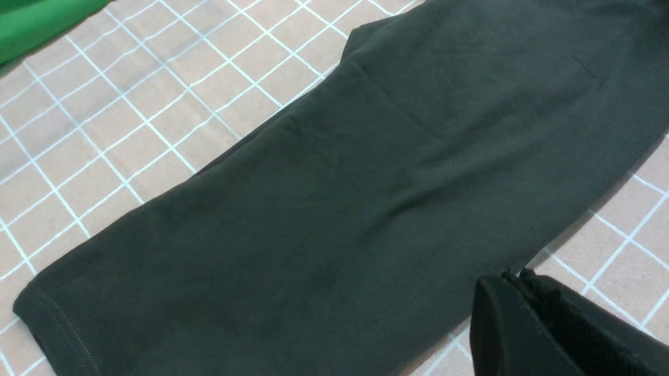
Q1. Need to know if the spot at pixel column 129, row 221 is further from the camera than the spot at pixel column 111, row 54.
Options: Yes | No
A1. No

Q2. Could you check if the spot at pixel column 216, row 150 is closer to the camera than 10 inches?
Options: Yes | No
A2. No

Q3. What's the distance to the spot at pixel column 44, row 86 from the camera position?
Options: 9.7 inches | 18.0 inches | 33.4 inches | 5.2 inches
A3. 18.0 inches

Q4. Depth of the spot at pixel column 579, row 266 from the viewer?
Options: 12.9 inches | 23.8 inches
A4. 12.9 inches

Q5. How far is the spot at pixel column 209, row 257 from me, looking through this camera?
Options: 14.0 inches | 6.7 inches | 1.6 inches | 3.2 inches
A5. 14.0 inches

Q6. Tell me the distance from the camera to the spot at pixel column 175, row 230.
Options: 27.1 inches | 50.5 inches | 14.5 inches
A6. 14.5 inches

Q7. From the spot at pixel column 209, row 257, how far is the spot at pixel column 44, row 86?
Options: 20.4 inches | 40.4 inches | 80.2 inches | 10.3 inches
A7. 10.3 inches

